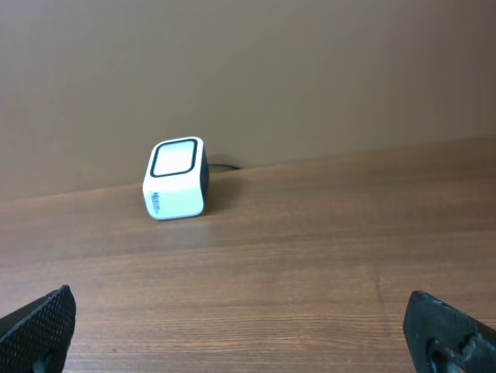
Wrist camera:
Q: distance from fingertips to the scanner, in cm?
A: 42.0 centimetres
